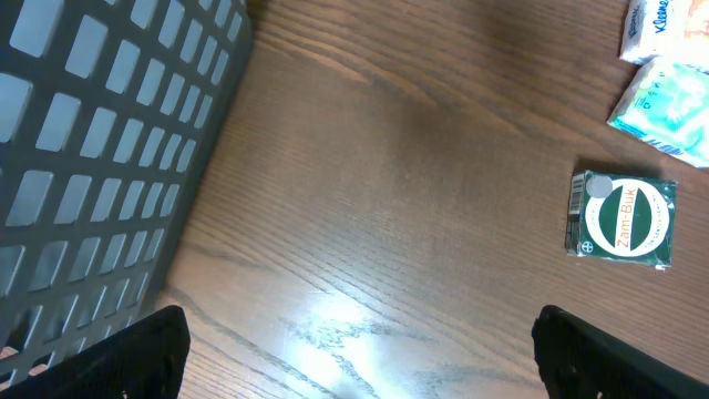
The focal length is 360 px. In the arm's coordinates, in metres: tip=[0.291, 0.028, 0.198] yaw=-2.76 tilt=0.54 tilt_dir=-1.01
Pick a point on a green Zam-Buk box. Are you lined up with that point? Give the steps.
Green Zam-Buk box: at (622, 205)
Where the gripper would land: (381, 260)
Offset right in the picture: about 0.174 m
Offset up in the picture: about 0.043 m
Picture right, in the arm's axes = (cos(yaw), sin(yaw)) = (cos(-2.76), sin(-2.76)) = (-0.928, -0.372)
Picture up, in the arm's axes = (-sin(yaw), cos(yaw)) = (0.372, -0.928)
Move = offset right * picture right + offset up * picture up = 0.174 * (-0.928, -0.372) + 0.043 * (0.372, -0.928) = (-0.145, -0.105) m
Goal = tip + move = (0.291, 0.028) + (-0.145, -0.105) = (0.146, -0.077) m
Distance to move = sqrt((-0.145)^2 + (-0.105)^2) = 0.179 m
Lined up (within 0.02 m)? 0.179 >= 0.02, so no
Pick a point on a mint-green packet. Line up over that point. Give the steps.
Mint-green packet: at (660, 112)
Where the gripper would land: (381, 260)
Offset right in the picture: about 0.199 m
Offset up in the picture: about 0.110 m
Picture right, in the arm's axes = (cos(yaw), sin(yaw)) = (cos(-2.76), sin(-2.76)) = (-0.928, -0.372)
Picture up, in the arm's axes = (-sin(yaw), cos(yaw)) = (0.372, -0.928)
Move = offset right * picture right + offset up * picture up = 0.199 * (-0.928, -0.372) + 0.110 * (0.372, -0.928) = (-0.144, -0.176) m
Goal = tip + move = (0.291, 0.028) + (-0.144, -0.176) = (0.147, -0.148) m
Distance to move = sqrt((-0.144)^2 + (-0.176)^2) = 0.227 m
Already lined up (within 0.02 m)? 0.227 >= 0.02, so no
